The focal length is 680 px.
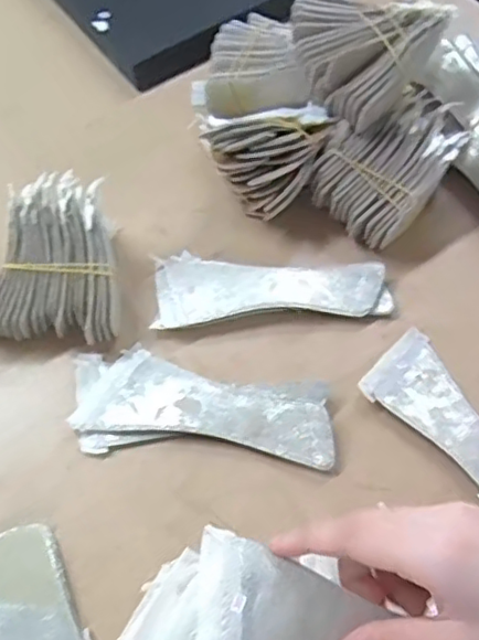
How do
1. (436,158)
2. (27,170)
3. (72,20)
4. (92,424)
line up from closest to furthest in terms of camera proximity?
(92,424), (436,158), (27,170), (72,20)

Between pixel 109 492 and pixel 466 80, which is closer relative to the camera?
pixel 109 492

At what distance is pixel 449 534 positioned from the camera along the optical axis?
269 mm

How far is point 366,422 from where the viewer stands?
43.5 centimetres

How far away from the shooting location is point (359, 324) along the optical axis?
1.552ft

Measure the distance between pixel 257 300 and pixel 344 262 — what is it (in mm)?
79

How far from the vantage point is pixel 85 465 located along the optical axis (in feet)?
1.390

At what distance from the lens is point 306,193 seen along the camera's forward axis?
0.517 m

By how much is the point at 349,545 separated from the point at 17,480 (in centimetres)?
22.9

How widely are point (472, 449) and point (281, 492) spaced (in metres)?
0.123

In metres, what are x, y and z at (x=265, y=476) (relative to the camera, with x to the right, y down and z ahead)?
(0.016, 0.097, 0.416)

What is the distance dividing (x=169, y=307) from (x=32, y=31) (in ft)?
1.075

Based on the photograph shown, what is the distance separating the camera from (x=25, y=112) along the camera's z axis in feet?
1.965

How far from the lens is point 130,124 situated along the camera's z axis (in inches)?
23.15

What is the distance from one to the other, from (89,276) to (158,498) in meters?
0.150

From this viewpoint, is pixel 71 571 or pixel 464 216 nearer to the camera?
pixel 71 571

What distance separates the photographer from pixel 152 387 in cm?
44.2

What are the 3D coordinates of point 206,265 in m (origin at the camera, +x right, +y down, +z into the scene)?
(-0.023, -0.039, 0.497)

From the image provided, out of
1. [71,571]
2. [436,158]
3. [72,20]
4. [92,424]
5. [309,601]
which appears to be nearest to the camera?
[309,601]

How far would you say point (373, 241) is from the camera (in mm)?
493

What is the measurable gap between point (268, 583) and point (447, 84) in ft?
1.313

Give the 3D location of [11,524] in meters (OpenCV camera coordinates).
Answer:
(-0.136, 0.123, 0.408)

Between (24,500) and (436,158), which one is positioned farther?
(436,158)
